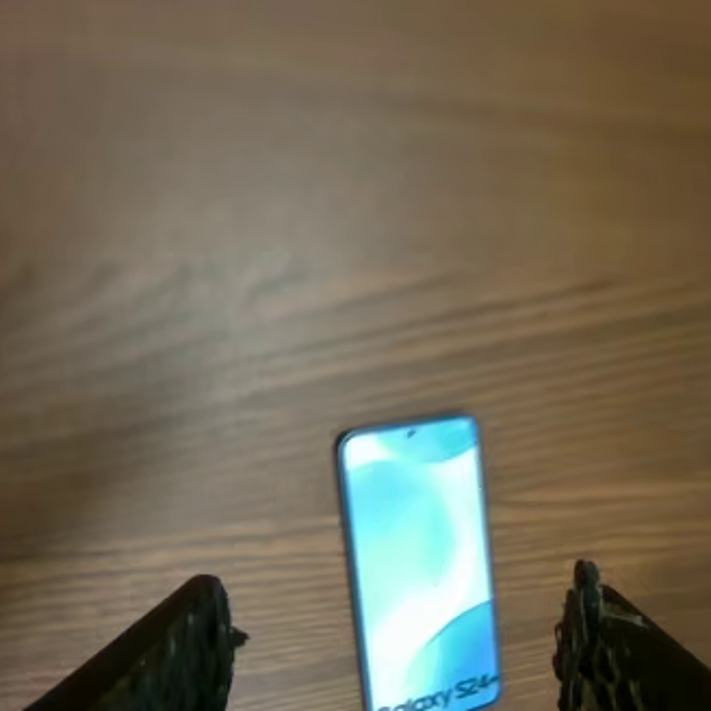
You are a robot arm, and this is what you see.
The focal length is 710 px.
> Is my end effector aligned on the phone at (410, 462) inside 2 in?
no
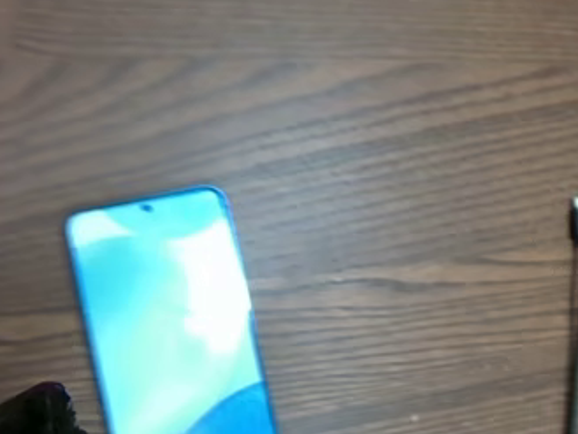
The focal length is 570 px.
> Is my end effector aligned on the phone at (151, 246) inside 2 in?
no
